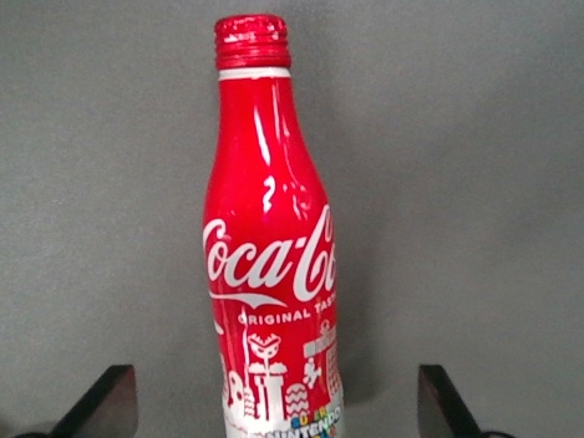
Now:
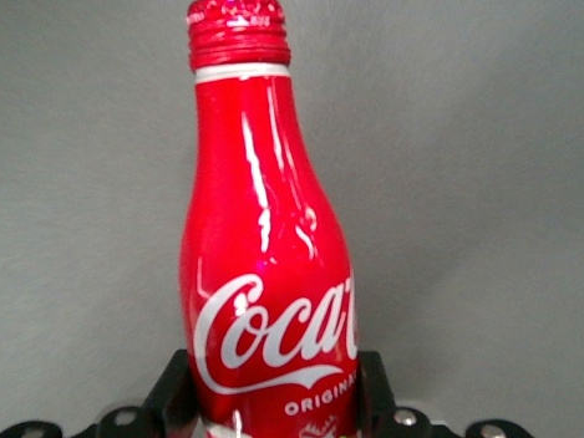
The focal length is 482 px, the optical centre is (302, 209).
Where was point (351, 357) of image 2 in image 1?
moved
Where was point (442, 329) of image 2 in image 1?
[453, 281]
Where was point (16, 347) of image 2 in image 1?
[31, 268]
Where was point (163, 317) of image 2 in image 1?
[175, 249]
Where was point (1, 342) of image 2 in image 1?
[17, 262]
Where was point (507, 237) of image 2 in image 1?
[527, 192]
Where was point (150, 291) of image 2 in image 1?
[163, 222]
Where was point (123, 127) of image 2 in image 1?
[144, 53]
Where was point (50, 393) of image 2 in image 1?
[62, 315]
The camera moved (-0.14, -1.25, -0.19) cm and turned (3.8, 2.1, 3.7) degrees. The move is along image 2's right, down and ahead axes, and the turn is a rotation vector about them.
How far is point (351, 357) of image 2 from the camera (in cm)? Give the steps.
Same point in image 1: it moved, so can't triangulate
Depth: about 13.4 cm
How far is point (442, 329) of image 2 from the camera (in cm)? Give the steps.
Same point in image 1: (453, 281)
Lens distortion: small
Corrected for the turn = (453, 281) rotated by (-3.8, -2.1, -3.7) degrees = (441, 304)
Shift in y = 304 - 329 = -25 px
Pixels from centre = 304 - 209 = 95 px
Depth = (focal length * move down - pixels from centre * move ahead) / shift = (482 * (-1.25) - 95 * (-0.19)) / (-25) = (-602.5 - (-18.05)) / (-25) = -584.45 / (-25) = 23.4 cm
